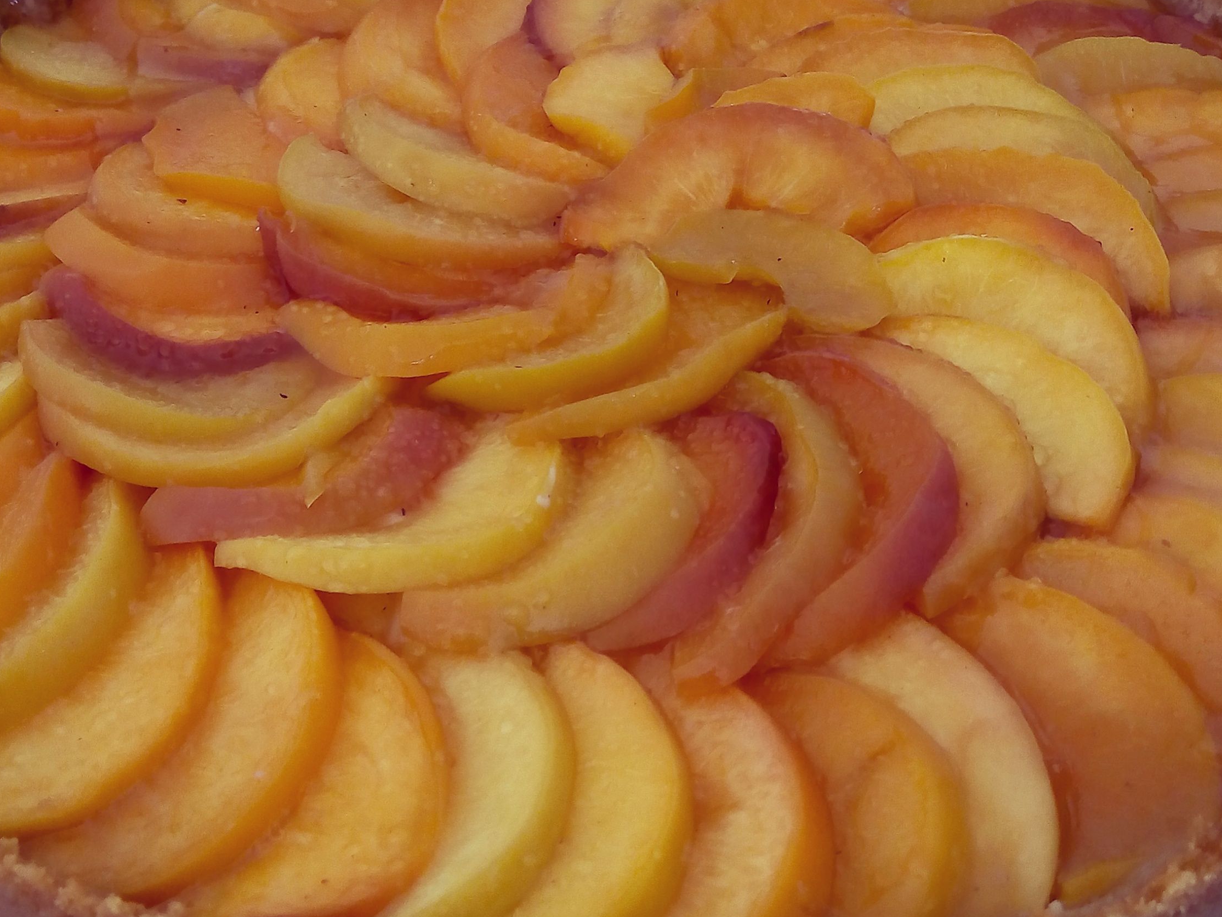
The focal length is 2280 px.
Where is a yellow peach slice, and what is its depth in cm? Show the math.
Location: (432, 533)
Edges: (220, 565), (574, 481)
Apparent span = √((574 - 220)² + (565 - 481)²) = 364 px
Physical span ≈ 5.5 cm
Depth = focal length · physical span / apparent span = 2280 · 5.5 / 364 = 34.5 cm
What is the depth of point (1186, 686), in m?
0.337
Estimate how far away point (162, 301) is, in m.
0.393
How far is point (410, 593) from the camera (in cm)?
34.2
